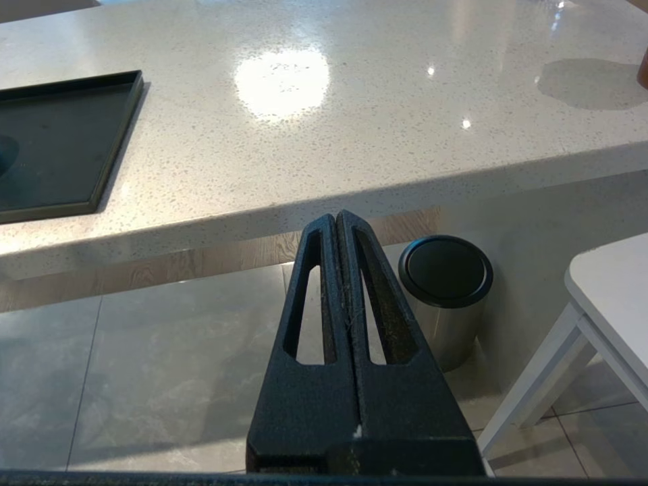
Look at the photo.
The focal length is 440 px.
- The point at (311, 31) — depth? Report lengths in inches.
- ~24 in
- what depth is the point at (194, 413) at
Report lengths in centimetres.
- ~110 cm
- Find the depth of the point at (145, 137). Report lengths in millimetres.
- ~476 mm
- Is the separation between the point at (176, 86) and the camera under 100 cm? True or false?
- true
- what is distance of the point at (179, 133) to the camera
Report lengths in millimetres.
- ~476 mm
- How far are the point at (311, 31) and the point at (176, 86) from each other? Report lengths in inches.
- ~8 in
